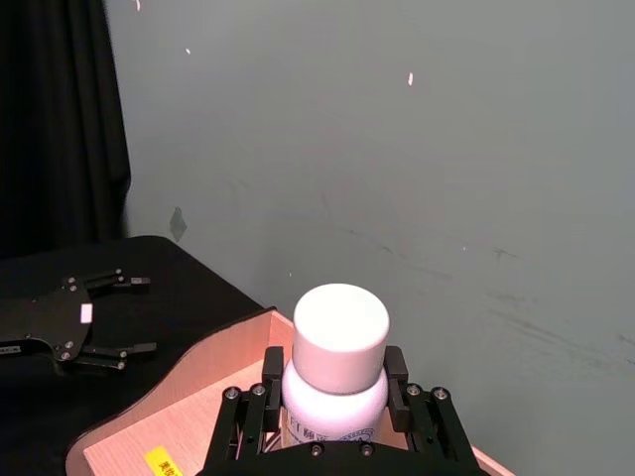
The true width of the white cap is 3.1 cm.
